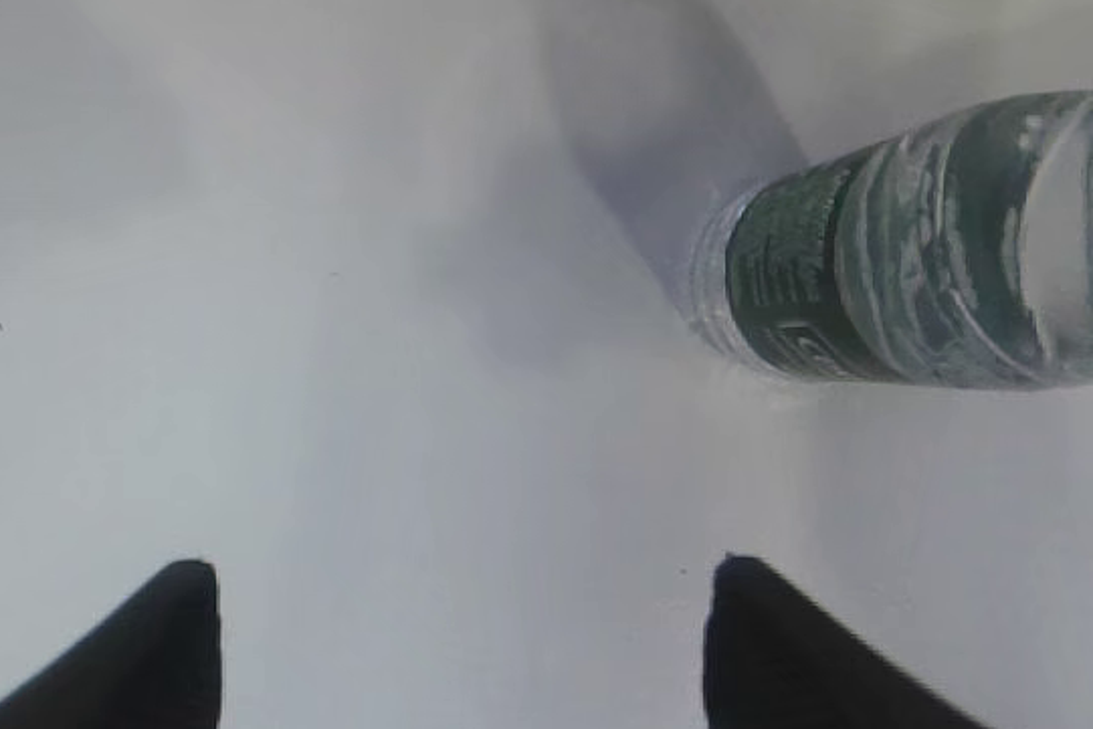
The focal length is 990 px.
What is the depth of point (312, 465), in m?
0.272
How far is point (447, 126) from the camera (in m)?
0.277
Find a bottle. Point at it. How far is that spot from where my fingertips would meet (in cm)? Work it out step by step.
Where the fingertips would meet: at (465, 630), depth ≈ 12.0 cm
Bottle: at (920, 259), depth ≈ 19.0 cm
Ahead = object depth - fingertip depth = 19.0 - 12.0 = 7.0 cm
Right of the fingertips ≈ 8.8 cm
Down from the fingertips ≈ -5.2 cm
Straight-line distance = sqrt(ahead^2 + right^2 + down^2) = sqrt(7.0^2 + 8.8^2 + (-5.2)^2) = 12.4 cm
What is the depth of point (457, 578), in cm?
27.9
